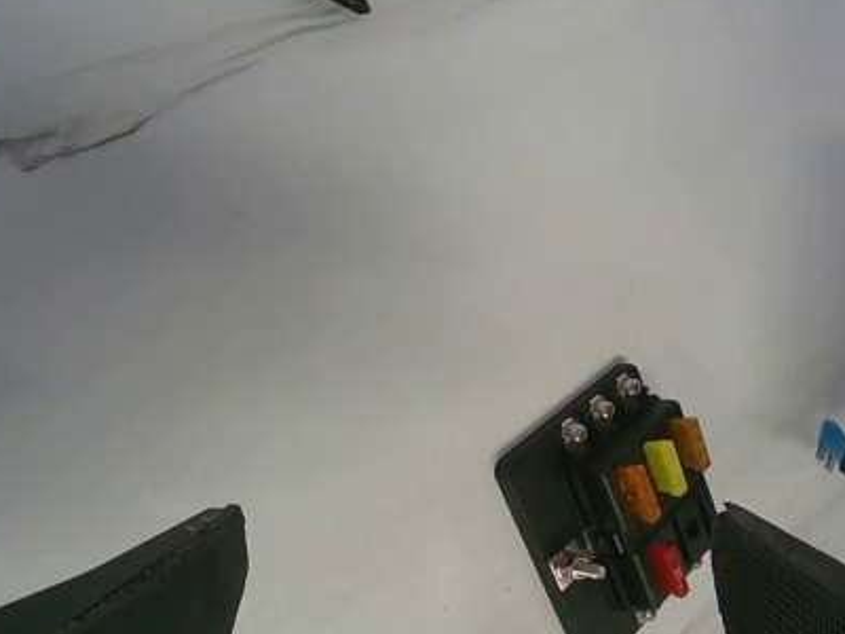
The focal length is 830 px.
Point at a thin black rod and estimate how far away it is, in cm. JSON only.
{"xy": [362, 3], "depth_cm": 21.9}
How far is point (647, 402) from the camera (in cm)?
28.6
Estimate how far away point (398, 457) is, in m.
0.234
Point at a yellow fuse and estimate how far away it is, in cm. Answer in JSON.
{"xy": [662, 457], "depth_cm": 26.5}
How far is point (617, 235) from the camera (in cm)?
28.9
